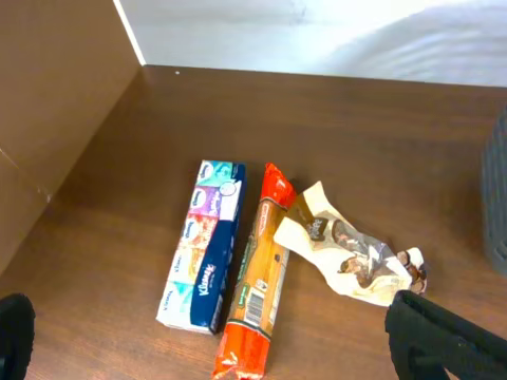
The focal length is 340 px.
Operator: Is the orange pasta packet at (244, 346) sitting left or right of the fingertips? Return JSON.
Robot: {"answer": "right"}
Operator: how far left or right do the fingers have to go to be in line with the beige snack packet at (368, 272)
In cm, please. Return JSON. Positive means right.
Robot: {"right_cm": 19.4}
Operator: Robot self-check: advance 40 cm in gripper direction; still short of the orange pasta packet at (244, 346)? Return JSON.
Robot: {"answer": false}
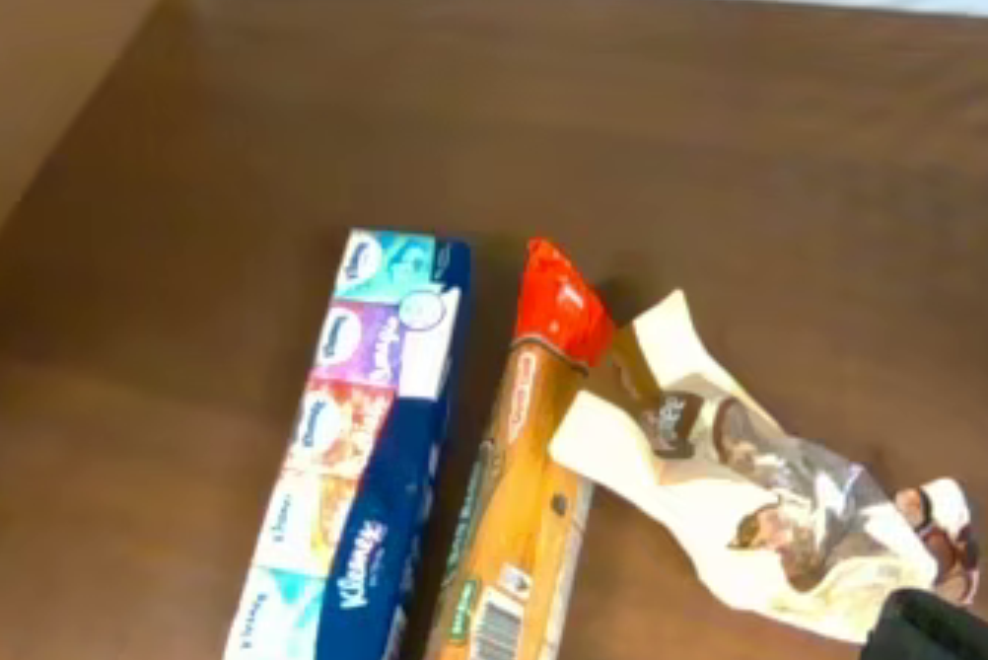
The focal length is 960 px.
Operator: Is the beige snack packet sitting left or right of the fingertips? Return JSON.
Robot: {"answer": "right"}
Operator: Robot self-check: advance 10 cm in gripper direction; still short of the beige snack packet? Return JSON.
Robot: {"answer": true}
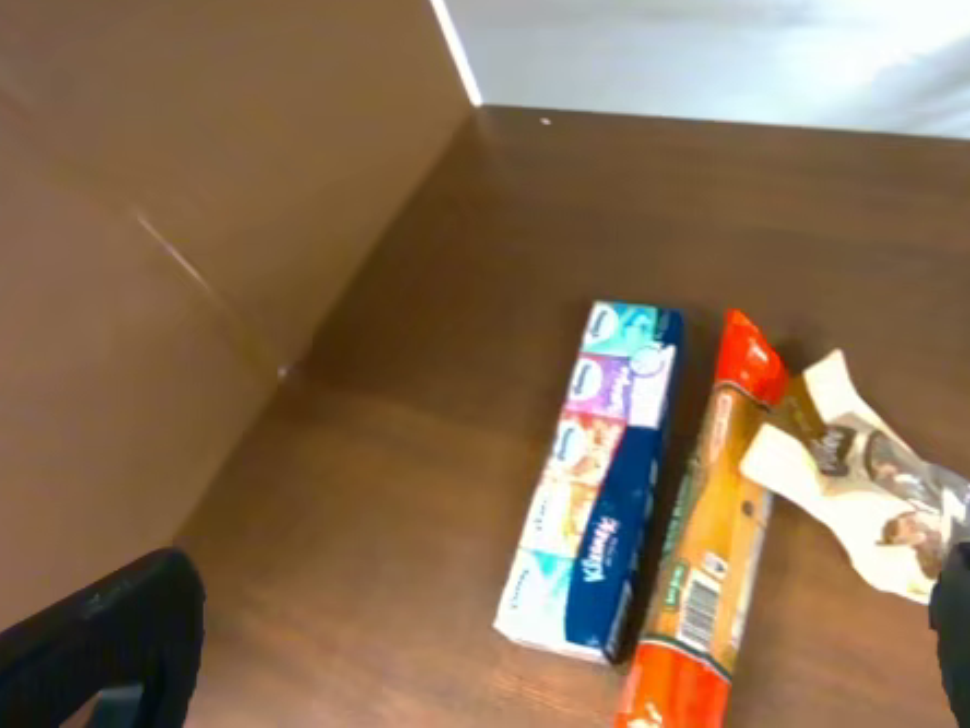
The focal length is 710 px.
Operator: Is the beige snack packet sitting left or right of the fingertips? Return JSON.
Robot: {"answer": "right"}
Operator: Robot self-check: advance 59 cm in gripper direction; still short of the beige snack packet? Return JSON.
Robot: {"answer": false}
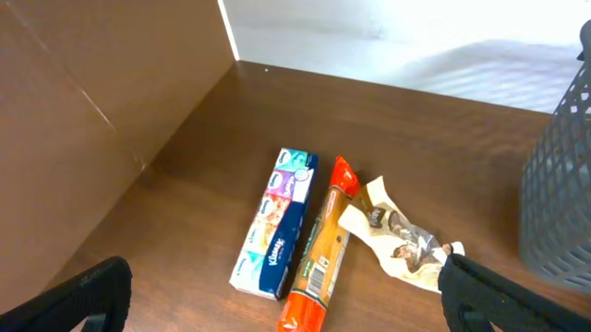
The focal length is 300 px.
Operator: Is the beige snack packet at (411, 254) sitting left or right of the fingertips? Return JSON.
Robot: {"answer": "right"}
Operator: Robot self-check: advance 48 cm in gripper direction; still short of the beige snack packet at (411, 254)? Return JSON.
Robot: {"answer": false}
